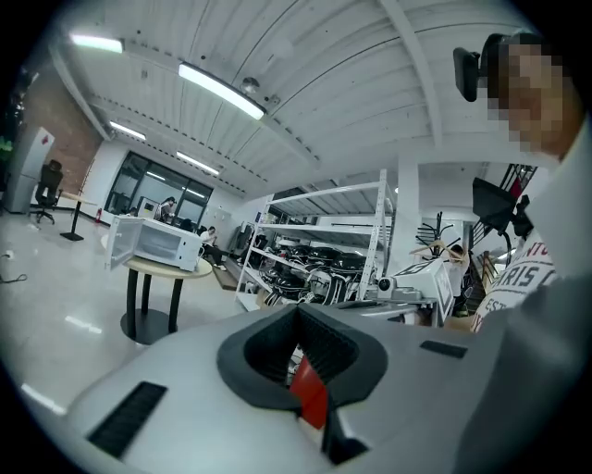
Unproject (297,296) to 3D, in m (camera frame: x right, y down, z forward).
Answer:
(0.022, 0.753, 1.681)

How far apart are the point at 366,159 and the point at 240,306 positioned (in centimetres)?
376.5

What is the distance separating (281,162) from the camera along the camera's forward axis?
10.581 ft

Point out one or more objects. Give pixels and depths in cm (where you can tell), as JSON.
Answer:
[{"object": "white microwave", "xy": [153, 242]}, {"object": "round table", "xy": [171, 270], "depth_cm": 83.6}]

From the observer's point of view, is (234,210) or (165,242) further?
(234,210)

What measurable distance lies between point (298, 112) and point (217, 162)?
114.45 inches

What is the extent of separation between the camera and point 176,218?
15.475 ft

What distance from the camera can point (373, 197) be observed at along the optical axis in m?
1.478

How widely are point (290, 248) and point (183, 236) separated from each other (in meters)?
1.414

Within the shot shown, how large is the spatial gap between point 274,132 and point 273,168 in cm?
157.7

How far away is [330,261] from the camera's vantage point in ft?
4.789

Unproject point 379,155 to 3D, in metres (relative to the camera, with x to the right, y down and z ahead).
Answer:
(1.506, -1.473, 2.074)

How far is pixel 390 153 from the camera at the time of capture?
1.929 metres

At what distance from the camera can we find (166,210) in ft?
11.986

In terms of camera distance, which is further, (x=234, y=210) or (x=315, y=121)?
(x=234, y=210)

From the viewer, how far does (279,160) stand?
124.60 inches

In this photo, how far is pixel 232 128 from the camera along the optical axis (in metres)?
2.345
